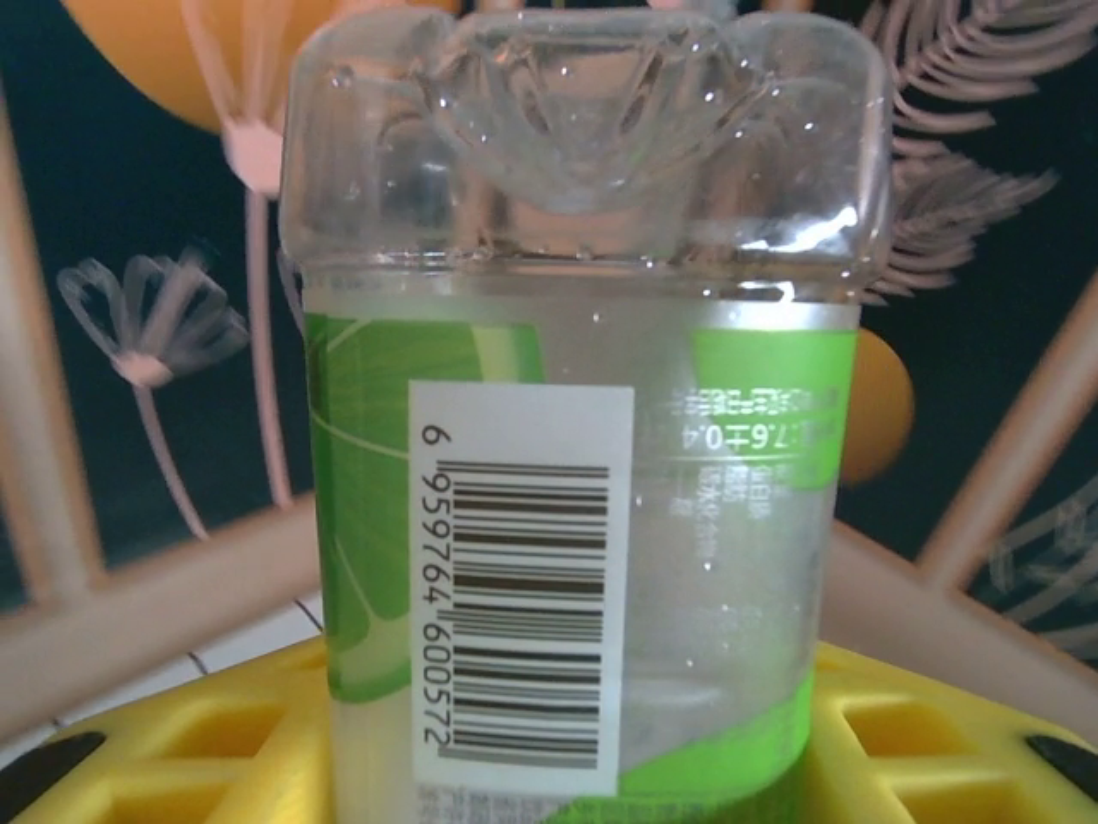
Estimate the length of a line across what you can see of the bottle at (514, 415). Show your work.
Actual size: about 5.0 cm
Opposite edges: (311, 415), (844, 415)
Size in pixels = 844 - 311 = 533 px
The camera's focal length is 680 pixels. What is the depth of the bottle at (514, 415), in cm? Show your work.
Distance = focal length * actual size / size in pixels = 680 * 5.0 / 533 = 6.4 cm
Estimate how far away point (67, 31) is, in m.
0.339
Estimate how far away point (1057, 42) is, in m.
0.508
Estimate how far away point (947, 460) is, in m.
0.648
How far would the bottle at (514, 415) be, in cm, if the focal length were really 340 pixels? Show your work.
Distance = focal length * actual size / size in pixels = 340 * 5.0 / 533 = 3.2 cm
